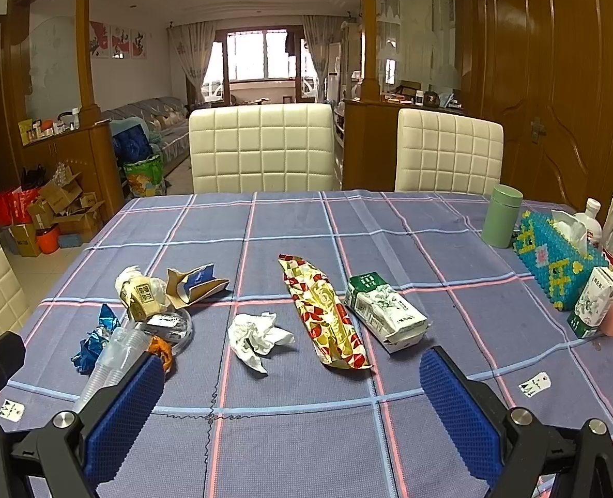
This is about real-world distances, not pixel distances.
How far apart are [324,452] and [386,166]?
6.830ft

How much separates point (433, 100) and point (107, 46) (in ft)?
12.719

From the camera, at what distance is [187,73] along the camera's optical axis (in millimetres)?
5105

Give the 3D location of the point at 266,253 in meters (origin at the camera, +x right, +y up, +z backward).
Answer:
(-0.064, -0.007, -0.516)

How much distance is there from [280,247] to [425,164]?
60.0cm

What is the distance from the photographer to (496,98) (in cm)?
163.3

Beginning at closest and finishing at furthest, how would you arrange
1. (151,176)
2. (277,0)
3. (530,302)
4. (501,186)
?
(530,302), (501,186), (151,176), (277,0)

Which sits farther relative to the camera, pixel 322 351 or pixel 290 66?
pixel 290 66

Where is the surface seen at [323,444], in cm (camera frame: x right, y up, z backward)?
(1.7, -17.3, -24.4)

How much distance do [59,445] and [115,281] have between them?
0.458 metres

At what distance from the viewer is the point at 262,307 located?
0.401 metres

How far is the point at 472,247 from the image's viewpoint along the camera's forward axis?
21.39 inches

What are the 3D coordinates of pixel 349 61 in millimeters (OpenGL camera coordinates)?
(737, 3105, -4585)

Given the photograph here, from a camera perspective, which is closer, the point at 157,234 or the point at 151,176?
the point at 157,234

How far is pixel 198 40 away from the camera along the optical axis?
15.780 ft

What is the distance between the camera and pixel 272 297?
16.54 inches

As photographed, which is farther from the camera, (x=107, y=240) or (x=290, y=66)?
(x=290, y=66)

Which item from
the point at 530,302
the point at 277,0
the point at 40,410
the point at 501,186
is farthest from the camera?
the point at 277,0

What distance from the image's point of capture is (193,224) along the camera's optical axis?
603 mm

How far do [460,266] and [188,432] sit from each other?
462mm

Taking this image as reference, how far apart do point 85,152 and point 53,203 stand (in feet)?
1.501

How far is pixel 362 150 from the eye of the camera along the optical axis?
2026mm

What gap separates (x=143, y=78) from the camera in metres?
4.007
